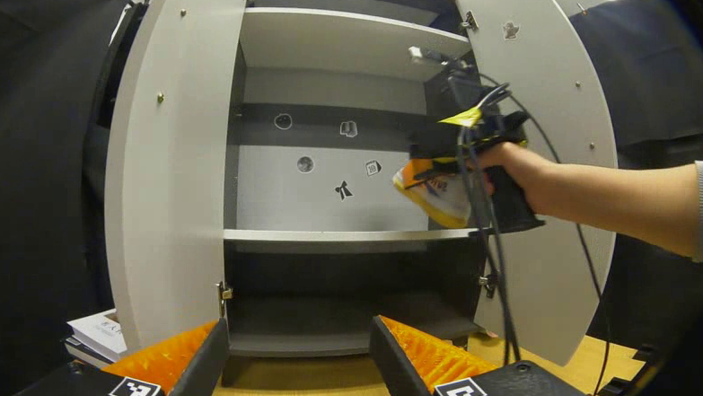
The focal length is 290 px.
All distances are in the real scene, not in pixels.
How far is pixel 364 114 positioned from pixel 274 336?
0.591 metres

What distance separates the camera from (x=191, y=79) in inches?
8.40

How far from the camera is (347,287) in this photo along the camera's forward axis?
65.1 centimetres

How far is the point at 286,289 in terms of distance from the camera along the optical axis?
619 mm

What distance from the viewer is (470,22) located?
0.456 m

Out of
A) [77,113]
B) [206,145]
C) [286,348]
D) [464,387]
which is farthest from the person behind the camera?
[77,113]

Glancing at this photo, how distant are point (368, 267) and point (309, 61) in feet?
1.899

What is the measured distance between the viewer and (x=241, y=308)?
48.9cm

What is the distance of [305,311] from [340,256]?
17.6cm

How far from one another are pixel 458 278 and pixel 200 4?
66.0 cm

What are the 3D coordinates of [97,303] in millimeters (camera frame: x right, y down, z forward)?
(-734, 364, 542)

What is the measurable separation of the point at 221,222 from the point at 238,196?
0.291 meters

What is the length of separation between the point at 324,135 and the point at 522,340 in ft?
2.097

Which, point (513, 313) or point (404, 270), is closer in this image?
point (513, 313)

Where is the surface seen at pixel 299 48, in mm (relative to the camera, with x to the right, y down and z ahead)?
(-104, -379, 554)

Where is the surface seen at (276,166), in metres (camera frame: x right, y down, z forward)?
(-0.176, -0.085, 0.655)

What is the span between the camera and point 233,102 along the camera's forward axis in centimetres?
45.4

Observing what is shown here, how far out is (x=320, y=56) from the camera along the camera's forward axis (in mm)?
593

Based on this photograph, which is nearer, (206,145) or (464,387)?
(464,387)

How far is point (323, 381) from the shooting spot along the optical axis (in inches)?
16.79

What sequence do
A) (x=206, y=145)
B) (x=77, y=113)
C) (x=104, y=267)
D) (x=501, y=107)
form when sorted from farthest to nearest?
(x=104, y=267) → (x=77, y=113) → (x=501, y=107) → (x=206, y=145)

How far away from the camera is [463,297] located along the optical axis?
1.714 ft
